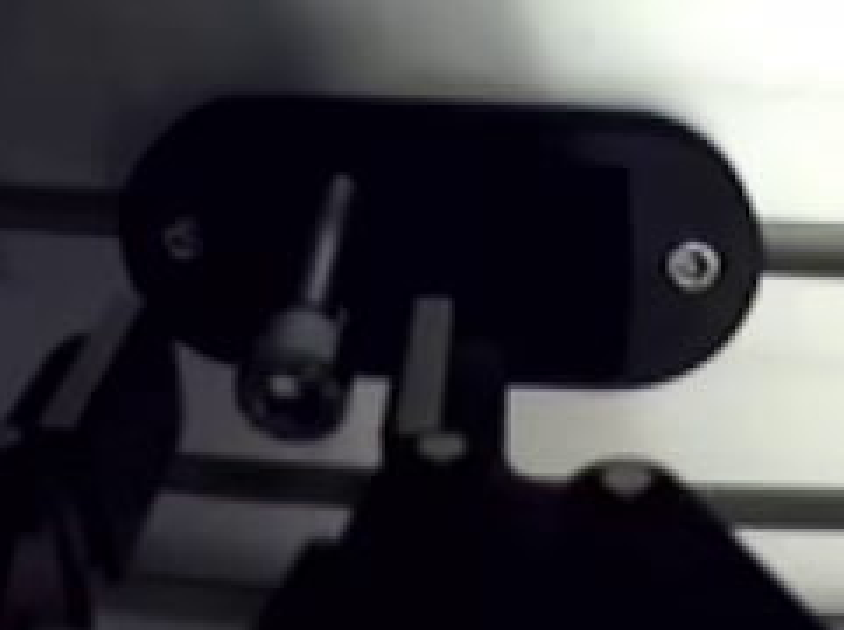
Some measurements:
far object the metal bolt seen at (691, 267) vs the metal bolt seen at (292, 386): the metal bolt seen at (691, 267)
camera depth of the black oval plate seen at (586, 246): 21.0 centimetres
